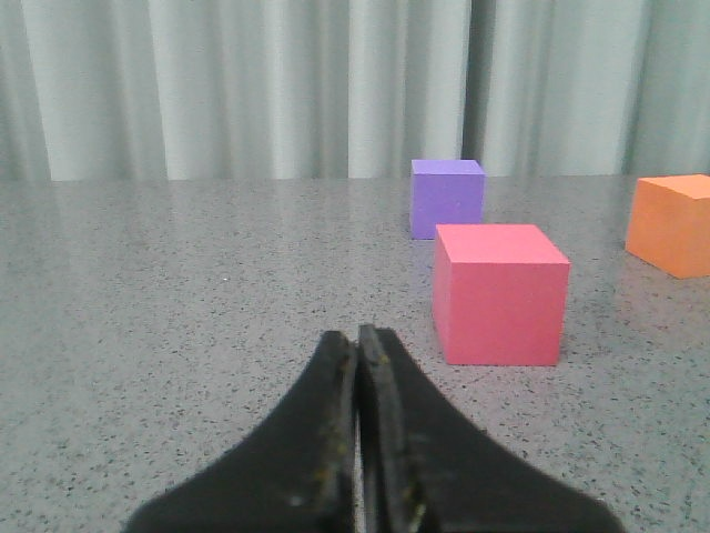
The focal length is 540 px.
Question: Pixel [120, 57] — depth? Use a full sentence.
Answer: The estimated depth of pixel [120, 57] from the camera is 26.7 inches.

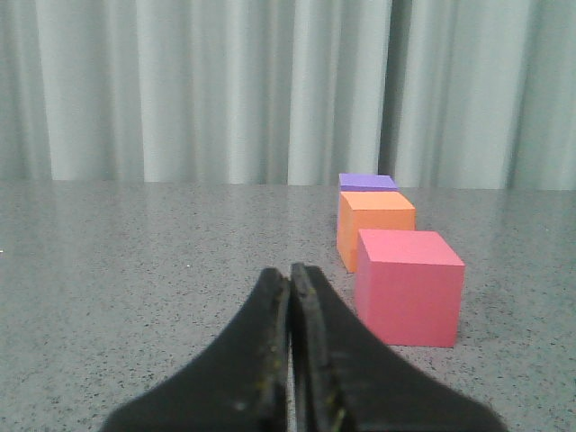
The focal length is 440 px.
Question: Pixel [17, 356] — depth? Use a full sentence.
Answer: The estimated depth of pixel [17, 356] from the camera is 10.9 inches.

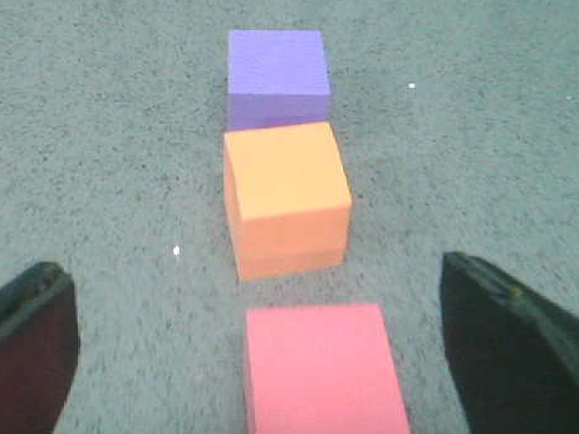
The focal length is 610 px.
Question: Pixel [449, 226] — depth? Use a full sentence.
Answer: The estimated depth of pixel [449, 226] from the camera is 15.1 inches.

